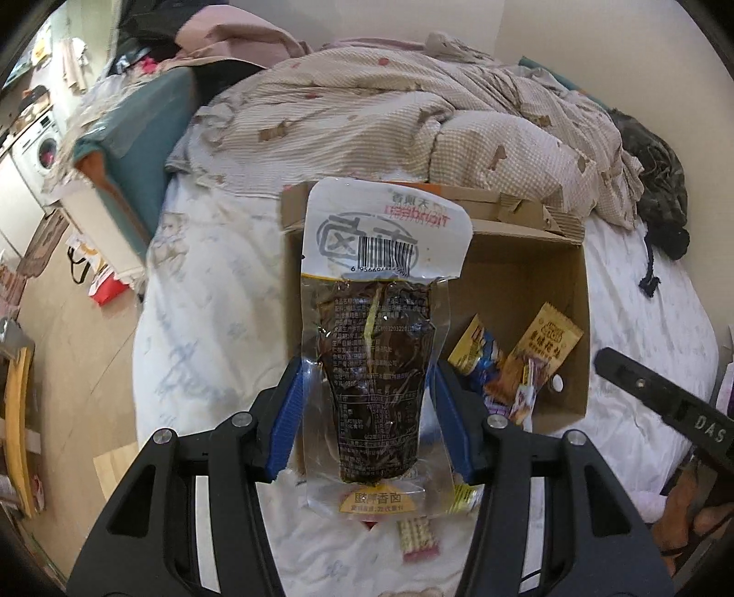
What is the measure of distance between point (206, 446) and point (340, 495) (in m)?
0.066

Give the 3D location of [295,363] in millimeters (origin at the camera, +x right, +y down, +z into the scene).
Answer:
(-29, 28, 109)

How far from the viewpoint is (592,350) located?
31.5cm

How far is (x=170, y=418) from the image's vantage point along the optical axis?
24.3 cm

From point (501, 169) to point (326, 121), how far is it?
323 millimetres

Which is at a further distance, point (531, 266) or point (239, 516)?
point (531, 266)

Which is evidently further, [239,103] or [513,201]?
[239,103]

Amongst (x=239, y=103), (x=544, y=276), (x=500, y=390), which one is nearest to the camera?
(x=500, y=390)

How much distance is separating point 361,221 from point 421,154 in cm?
39.5

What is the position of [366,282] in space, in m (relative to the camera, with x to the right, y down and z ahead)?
(-0.001, -0.005, 0.114)

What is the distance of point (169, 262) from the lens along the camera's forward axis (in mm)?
354

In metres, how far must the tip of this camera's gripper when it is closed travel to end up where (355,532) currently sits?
0.215

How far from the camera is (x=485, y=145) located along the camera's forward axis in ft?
1.257

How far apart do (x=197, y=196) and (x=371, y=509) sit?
0.516m

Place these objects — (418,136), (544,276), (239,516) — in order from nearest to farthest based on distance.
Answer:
(239,516)
(544,276)
(418,136)

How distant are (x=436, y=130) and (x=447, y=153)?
55 mm

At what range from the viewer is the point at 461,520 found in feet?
0.710

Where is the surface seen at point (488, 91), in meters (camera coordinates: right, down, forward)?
(0.273, -0.461, 0.478)

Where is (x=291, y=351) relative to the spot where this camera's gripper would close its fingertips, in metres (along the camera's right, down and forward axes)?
(-0.053, 0.004, 0.055)

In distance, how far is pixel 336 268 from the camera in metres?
0.116

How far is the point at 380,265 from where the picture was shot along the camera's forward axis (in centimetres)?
11.7

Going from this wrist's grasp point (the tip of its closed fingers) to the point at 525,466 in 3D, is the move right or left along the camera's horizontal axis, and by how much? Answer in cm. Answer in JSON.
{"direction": "right", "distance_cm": 4.0}

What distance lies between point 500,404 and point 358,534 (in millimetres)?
197

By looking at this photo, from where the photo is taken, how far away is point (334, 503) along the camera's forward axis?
0.100 metres

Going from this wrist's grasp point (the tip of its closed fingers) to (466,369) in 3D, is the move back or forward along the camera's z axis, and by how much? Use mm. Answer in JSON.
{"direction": "forward", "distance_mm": 126}

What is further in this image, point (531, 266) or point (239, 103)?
point (239, 103)

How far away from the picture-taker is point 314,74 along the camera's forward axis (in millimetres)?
454
